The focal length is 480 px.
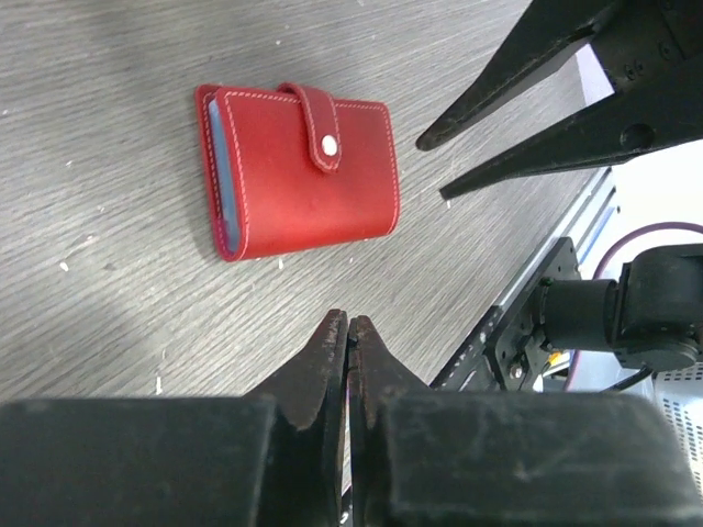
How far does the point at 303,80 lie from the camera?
25.0 cm

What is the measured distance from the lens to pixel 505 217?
1.340ft

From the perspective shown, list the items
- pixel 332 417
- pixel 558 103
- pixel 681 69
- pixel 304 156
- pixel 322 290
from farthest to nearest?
pixel 558 103
pixel 322 290
pixel 304 156
pixel 681 69
pixel 332 417

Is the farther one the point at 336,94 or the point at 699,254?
the point at 699,254

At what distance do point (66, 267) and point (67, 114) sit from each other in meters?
0.055

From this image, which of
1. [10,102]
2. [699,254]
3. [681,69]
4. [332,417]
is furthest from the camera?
[699,254]

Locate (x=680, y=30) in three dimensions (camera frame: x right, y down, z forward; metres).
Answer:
(0.085, -0.060, 0.121)

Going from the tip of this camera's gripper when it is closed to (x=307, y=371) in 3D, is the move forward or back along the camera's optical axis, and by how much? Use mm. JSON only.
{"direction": "back", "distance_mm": 54}

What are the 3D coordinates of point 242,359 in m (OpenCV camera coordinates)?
(-0.050, 0.044, 0.215)

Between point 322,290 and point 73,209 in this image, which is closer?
point 73,209

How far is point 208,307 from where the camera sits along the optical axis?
0.671ft

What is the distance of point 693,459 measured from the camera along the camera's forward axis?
73.5 cm

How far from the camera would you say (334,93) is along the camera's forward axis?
0.871ft

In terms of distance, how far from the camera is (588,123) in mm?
144

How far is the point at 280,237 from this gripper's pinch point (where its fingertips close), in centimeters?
7.3

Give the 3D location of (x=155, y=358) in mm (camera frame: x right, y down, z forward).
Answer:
(-77, 38, 187)

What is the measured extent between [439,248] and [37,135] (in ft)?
0.801

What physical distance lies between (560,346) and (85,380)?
1.228 ft

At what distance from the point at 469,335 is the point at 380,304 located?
11.2 cm

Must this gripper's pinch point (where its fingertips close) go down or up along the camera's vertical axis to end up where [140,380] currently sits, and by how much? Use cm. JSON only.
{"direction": "down", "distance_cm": 2.6}

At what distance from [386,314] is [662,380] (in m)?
0.624

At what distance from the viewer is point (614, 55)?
135 millimetres

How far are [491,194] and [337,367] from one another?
1.073ft

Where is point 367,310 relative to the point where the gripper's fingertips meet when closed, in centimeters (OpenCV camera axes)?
(1.1, 0.8, 12.8)

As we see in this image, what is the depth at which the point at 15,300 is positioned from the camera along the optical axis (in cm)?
15.5

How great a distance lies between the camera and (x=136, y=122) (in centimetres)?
18.7

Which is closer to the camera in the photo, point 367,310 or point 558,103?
point 367,310
